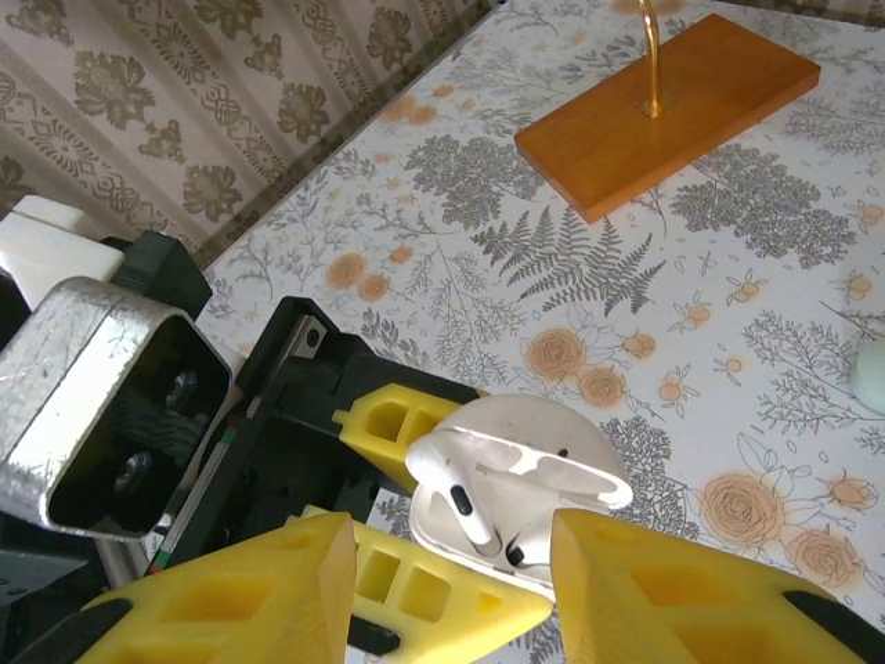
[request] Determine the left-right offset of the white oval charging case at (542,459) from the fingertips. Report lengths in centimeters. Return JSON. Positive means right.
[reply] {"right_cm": 2.0}
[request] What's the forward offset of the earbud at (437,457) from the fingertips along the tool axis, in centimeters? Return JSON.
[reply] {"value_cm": 2.5}
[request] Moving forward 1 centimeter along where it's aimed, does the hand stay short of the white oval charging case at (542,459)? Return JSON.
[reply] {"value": true}
